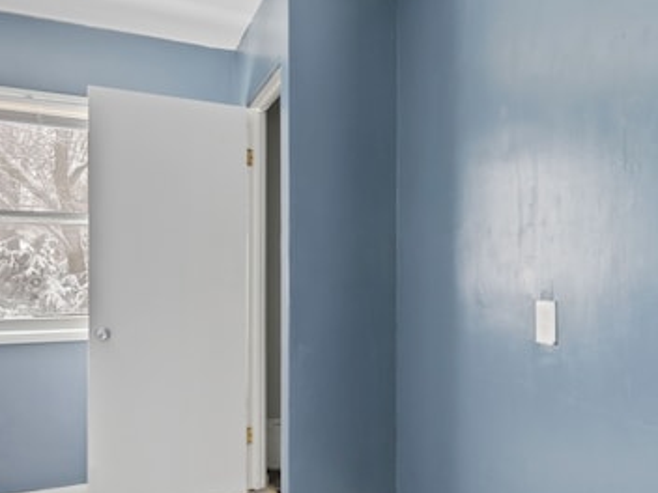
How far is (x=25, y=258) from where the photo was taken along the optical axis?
9.82 ft

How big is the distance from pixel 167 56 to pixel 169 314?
1518 millimetres

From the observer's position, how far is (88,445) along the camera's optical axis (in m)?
2.64

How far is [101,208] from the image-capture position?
273 cm

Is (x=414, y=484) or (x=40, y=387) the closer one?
(x=414, y=484)

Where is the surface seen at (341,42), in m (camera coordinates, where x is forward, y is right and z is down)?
(2.36, 0.06, -0.85)

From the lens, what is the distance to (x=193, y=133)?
2.91 metres

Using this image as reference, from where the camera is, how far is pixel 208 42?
331 centimetres

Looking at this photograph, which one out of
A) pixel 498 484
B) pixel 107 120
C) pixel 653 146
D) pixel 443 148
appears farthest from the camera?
pixel 107 120

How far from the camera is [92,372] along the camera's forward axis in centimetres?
266

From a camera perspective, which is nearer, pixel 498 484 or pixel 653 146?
pixel 653 146

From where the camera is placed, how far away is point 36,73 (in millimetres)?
3031

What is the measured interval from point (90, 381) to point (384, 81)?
1.94 meters

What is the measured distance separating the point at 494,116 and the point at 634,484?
1159 millimetres

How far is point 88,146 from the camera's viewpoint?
2.72 m

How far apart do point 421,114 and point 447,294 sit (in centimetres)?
73

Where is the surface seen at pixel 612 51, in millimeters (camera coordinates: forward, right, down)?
(1390, 722, -493)

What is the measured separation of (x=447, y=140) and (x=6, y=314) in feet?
7.87

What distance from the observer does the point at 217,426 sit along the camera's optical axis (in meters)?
2.86

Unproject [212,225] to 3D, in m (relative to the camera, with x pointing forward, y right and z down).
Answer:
(2.92, -0.60, -0.11)

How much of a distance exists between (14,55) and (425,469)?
9.41ft

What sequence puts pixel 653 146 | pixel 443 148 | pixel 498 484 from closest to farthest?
pixel 653 146 → pixel 498 484 → pixel 443 148

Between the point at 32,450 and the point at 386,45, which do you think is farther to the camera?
the point at 32,450
